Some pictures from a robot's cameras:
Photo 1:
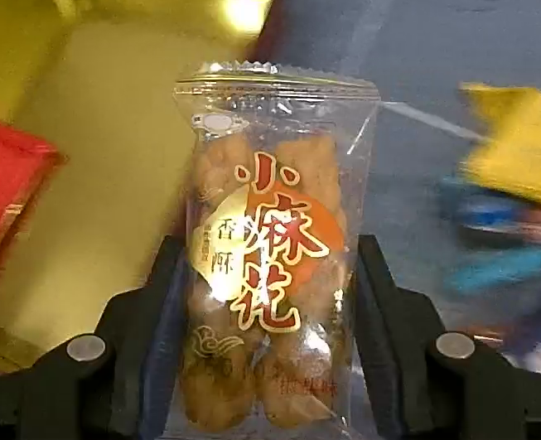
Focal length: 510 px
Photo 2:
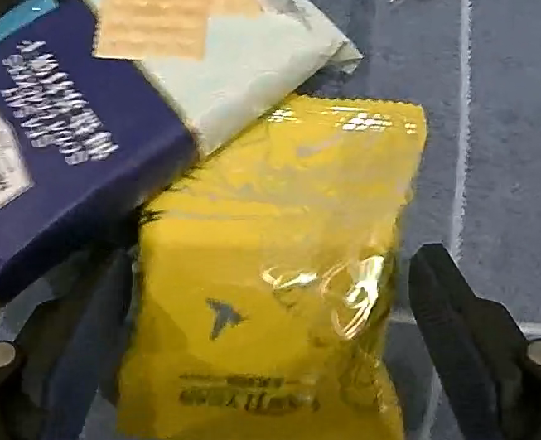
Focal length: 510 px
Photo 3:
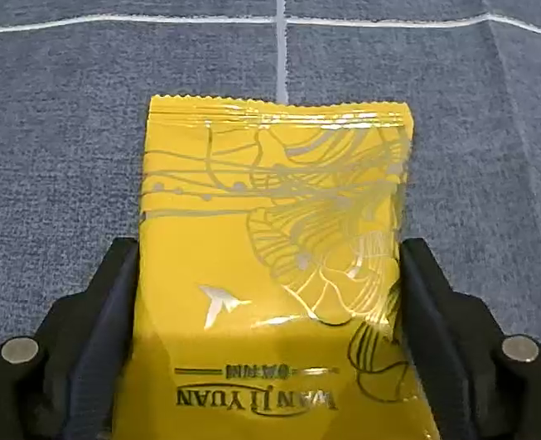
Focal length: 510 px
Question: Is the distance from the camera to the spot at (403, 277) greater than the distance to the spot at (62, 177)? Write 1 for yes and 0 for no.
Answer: 0

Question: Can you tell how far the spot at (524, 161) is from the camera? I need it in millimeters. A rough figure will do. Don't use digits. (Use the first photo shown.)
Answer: One hundred eighty-seven millimetres.

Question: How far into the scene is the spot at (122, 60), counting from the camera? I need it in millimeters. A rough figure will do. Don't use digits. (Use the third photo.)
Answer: One hundred fifty-two millimetres.

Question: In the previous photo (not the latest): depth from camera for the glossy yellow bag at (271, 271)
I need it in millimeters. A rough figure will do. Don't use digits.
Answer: One hundred sixteen millimetres.

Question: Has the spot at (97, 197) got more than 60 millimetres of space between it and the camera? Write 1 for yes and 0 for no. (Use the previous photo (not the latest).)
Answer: 1

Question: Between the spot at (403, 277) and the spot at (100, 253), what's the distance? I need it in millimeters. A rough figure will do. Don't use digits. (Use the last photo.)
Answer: Seventy-six millimetres.

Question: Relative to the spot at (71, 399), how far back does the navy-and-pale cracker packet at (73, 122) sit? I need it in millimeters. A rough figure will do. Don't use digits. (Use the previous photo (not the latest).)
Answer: Twenty-five millimetres.

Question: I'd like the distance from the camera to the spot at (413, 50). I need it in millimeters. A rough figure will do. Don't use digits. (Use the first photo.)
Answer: Two hundred sixty-two millimetres.

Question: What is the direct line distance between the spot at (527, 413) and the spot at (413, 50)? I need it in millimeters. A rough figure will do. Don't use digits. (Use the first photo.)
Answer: Two hundred thirty-one millimetres.

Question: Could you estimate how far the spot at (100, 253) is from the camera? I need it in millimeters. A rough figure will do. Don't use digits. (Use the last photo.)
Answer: One hundred twenty-nine millimetres.

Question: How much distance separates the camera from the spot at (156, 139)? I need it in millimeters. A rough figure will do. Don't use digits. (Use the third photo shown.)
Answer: One hundred thirty millimetres.

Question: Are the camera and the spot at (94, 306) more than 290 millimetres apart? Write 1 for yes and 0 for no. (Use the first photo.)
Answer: 0

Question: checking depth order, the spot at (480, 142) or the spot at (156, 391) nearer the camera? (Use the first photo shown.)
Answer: The spot at (156, 391).

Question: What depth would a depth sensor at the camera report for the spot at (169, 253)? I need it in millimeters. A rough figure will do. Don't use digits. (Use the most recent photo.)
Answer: One hundred fourteen millimetres.

